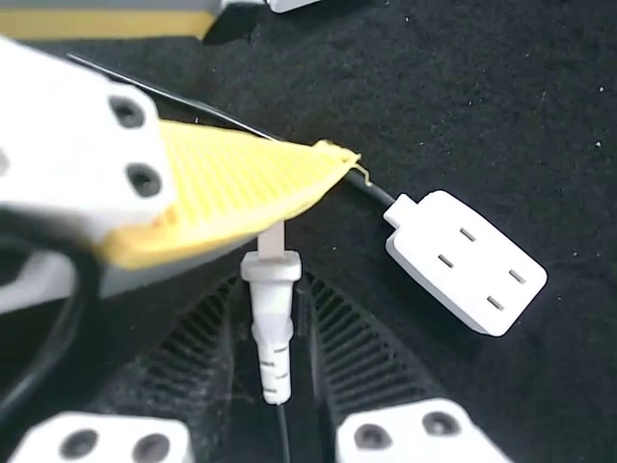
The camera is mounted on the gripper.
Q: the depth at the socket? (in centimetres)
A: 15.2 cm
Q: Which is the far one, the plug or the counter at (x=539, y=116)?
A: The counter
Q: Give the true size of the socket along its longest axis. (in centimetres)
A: 5.7 cm
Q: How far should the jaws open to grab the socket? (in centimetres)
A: 3.2 cm
